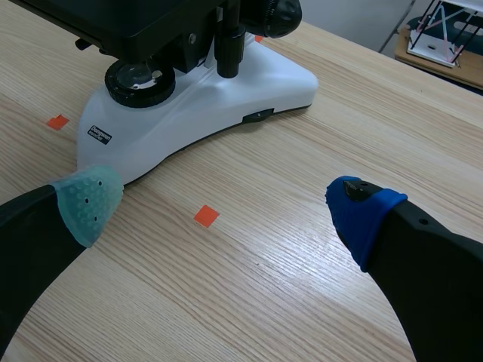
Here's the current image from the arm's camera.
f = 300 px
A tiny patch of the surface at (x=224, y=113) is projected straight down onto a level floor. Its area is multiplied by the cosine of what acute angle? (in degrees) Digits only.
82
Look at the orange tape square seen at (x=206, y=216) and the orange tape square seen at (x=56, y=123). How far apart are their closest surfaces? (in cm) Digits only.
19.8
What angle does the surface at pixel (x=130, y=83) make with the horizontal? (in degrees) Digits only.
5
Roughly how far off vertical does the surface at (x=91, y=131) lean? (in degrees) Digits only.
73
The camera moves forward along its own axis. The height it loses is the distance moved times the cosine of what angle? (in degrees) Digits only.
31
